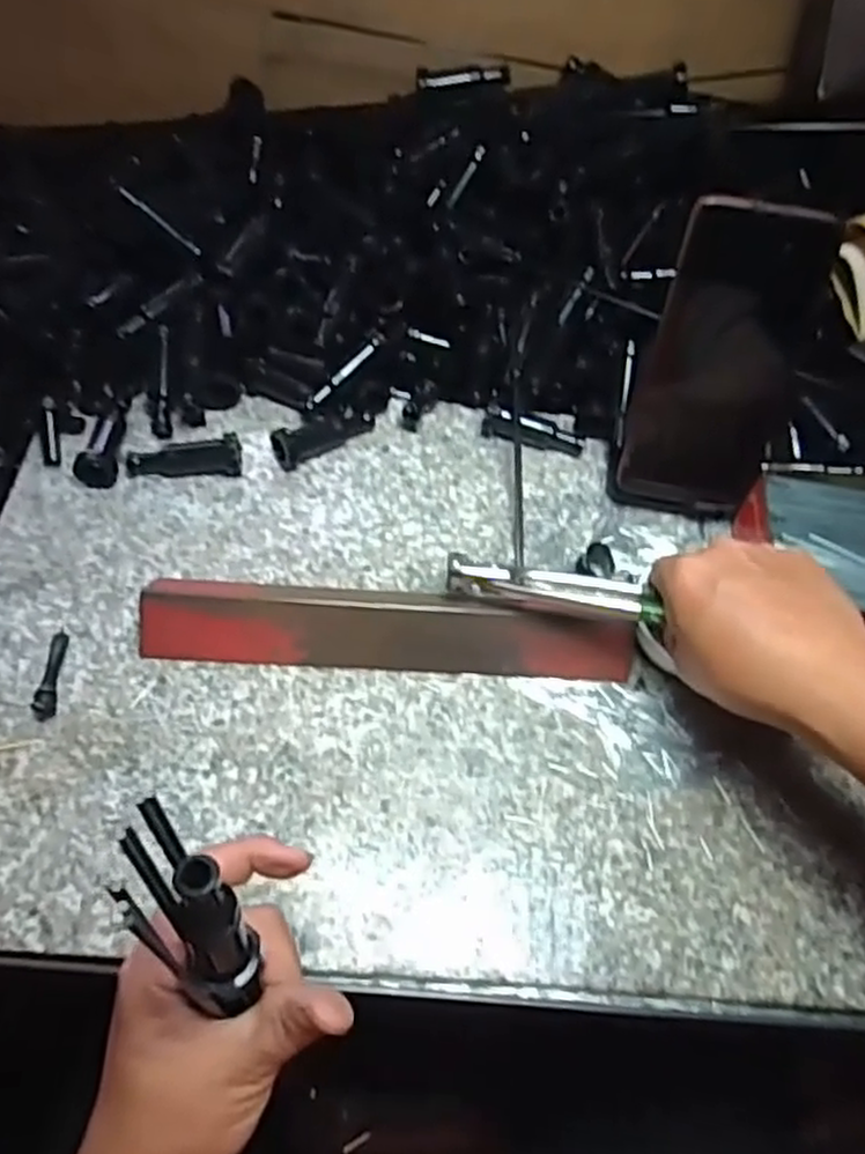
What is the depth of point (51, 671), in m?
0.43
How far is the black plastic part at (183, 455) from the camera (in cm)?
50.6
